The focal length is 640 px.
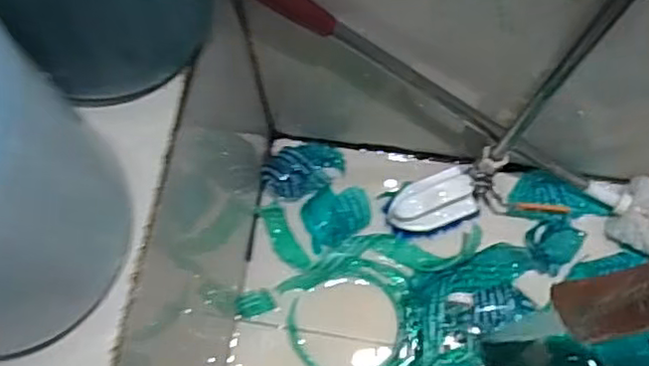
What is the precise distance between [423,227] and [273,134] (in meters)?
0.21

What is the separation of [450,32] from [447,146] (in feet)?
0.45

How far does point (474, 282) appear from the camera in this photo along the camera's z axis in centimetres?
73.8

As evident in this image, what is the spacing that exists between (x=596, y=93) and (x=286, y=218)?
39.0 centimetres

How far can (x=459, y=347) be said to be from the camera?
73.5 centimetres

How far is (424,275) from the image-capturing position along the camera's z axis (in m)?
0.74

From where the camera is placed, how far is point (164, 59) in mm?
422

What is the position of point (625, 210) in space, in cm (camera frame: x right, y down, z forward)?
(33.4, 3.0, 72.4)

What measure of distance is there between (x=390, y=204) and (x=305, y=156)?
4.51 inches

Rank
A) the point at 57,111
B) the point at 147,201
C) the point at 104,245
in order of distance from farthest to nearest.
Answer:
the point at 147,201 > the point at 104,245 > the point at 57,111

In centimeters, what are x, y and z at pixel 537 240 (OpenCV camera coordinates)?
(24.9, 6.7, 76.3)

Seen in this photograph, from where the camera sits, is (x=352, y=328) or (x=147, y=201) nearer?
(x=147, y=201)

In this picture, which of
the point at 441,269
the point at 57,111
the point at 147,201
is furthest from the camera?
the point at 441,269

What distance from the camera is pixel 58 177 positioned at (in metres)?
0.30

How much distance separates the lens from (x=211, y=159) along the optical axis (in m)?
0.77

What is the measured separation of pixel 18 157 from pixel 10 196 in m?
0.02

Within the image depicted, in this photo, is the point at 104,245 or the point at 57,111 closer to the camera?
the point at 57,111

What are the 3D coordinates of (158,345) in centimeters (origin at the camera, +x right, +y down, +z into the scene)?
(-19.1, 18.7, 73.7)

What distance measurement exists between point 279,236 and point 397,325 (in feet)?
0.57

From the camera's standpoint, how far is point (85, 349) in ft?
1.23

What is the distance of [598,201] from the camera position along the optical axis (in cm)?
73.2

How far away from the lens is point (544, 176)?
73.1cm

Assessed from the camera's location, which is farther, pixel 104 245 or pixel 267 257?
pixel 267 257
